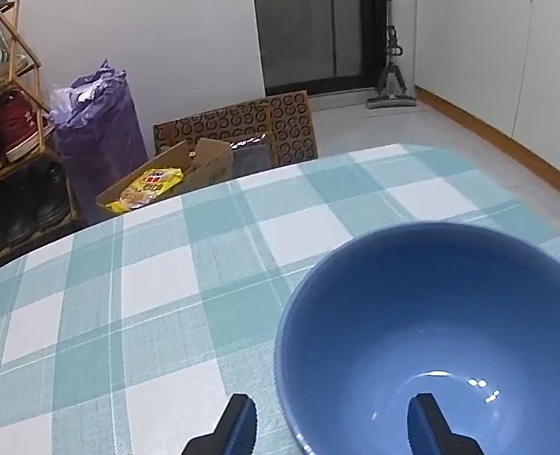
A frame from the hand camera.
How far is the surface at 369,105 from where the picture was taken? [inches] About 75.1 inches
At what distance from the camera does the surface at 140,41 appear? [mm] About 977 millimeters
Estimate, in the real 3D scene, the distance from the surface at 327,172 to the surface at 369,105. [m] About 1.598 meters
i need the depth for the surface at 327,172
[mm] About 469 millimeters
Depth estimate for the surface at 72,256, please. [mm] About 410 millimeters
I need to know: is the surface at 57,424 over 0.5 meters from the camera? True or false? False
